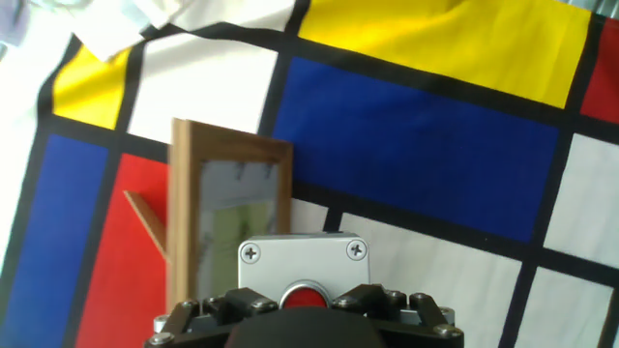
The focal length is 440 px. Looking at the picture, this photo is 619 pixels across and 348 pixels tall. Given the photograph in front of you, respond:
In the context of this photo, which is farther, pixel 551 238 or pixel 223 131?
pixel 551 238

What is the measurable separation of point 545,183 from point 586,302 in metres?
0.17

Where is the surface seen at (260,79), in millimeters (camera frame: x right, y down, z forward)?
(-70, -121, 586)

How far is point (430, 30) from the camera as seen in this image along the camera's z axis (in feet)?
1.91

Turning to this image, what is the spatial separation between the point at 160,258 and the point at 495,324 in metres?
0.46

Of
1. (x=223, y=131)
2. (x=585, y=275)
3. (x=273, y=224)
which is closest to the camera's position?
(x=223, y=131)

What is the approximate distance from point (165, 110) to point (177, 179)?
27.9 cm

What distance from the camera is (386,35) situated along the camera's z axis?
0.58 m

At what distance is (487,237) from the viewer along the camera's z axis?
23.14 inches

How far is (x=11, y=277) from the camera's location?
23.44 inches

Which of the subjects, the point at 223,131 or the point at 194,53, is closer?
the point at 223,131

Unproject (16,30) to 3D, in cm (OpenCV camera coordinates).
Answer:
(-39.7, -18.8, 58.7)

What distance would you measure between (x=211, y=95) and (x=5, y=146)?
28.6 centimetres

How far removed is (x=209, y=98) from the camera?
1.927ft

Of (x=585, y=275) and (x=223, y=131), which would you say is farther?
(x=585, y=275)

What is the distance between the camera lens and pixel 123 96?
588 mm

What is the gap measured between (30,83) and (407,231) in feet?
1.78

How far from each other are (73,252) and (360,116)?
0.43 metres

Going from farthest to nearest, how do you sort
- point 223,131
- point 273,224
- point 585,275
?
1. point 585,275
2. point 273,224
3. point 223,131

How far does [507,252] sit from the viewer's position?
58.8 centimetres

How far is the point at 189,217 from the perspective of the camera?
0.34m

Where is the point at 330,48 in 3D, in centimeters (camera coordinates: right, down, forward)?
(2.4, -16.2, 58.5)

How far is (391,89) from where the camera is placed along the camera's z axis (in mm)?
585
